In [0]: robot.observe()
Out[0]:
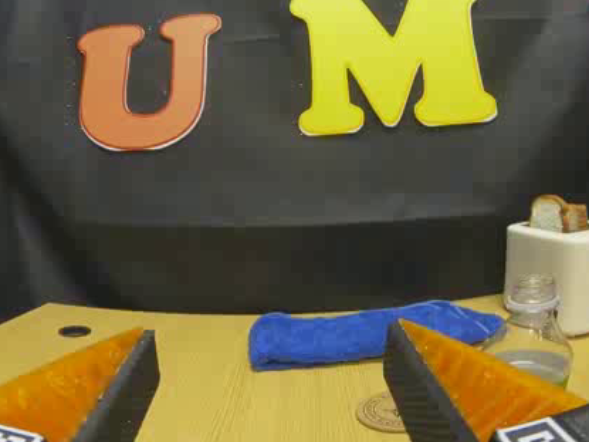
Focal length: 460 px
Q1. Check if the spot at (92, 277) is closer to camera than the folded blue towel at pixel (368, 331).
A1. nope

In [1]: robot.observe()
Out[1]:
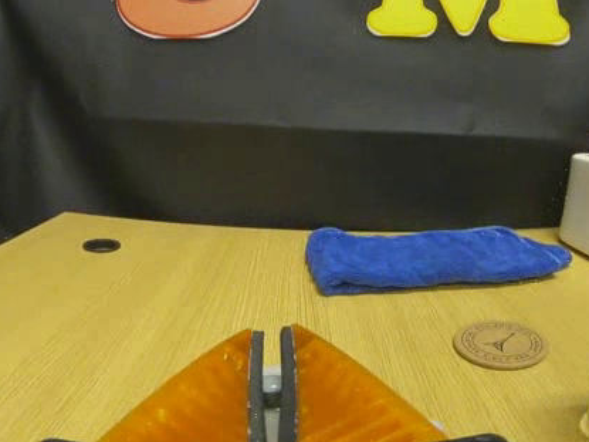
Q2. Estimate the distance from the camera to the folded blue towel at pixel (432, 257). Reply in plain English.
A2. Around 0.547 meters.

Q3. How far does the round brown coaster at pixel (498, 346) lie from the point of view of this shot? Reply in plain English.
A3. It's 0.371 meters away.

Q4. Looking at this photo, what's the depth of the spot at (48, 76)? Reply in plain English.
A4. Roughly 0.727 meters.

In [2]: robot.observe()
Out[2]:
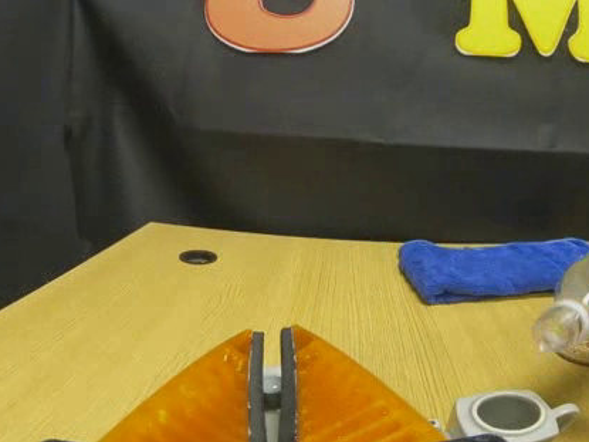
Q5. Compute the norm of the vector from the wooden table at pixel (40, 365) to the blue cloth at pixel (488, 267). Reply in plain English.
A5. Straight line: 0.531 meters.

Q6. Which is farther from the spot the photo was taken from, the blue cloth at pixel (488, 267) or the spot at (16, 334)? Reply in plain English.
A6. It would be the blue cloth at pixel (488, 267).

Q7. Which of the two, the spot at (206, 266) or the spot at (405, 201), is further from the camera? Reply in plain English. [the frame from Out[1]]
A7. The spot at (405, 201) lies farther out.

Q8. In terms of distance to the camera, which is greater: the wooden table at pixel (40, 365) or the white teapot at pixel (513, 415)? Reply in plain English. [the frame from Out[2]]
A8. The wooden table is the farther one.

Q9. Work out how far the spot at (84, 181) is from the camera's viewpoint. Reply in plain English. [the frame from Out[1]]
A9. Looks like 0.789 meters.

